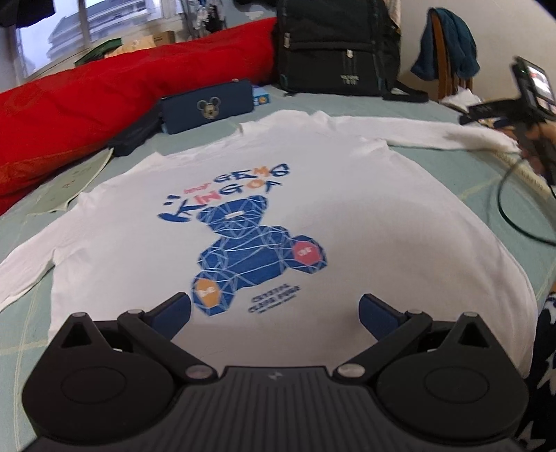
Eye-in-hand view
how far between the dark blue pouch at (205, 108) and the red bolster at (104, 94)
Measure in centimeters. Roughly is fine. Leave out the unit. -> 31
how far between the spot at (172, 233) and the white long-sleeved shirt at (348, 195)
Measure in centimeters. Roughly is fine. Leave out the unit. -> 17
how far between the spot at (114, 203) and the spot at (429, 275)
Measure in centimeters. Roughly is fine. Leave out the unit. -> 35
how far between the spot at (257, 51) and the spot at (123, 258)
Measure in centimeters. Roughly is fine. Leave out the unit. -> 70
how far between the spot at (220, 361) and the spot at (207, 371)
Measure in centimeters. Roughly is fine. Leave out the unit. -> 9
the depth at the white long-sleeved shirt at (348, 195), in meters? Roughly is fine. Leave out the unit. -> 0.24
